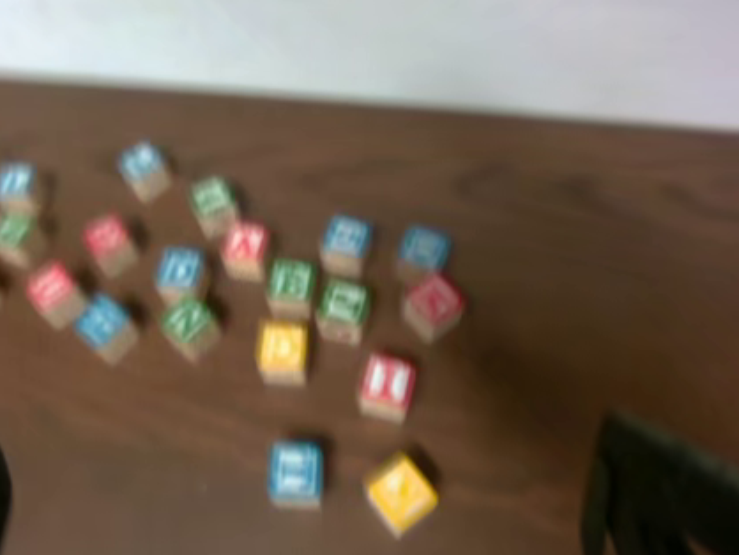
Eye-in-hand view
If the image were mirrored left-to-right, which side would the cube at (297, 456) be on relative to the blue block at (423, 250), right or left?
Right

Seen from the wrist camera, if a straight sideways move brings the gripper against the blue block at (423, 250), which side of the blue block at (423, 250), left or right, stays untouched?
Right

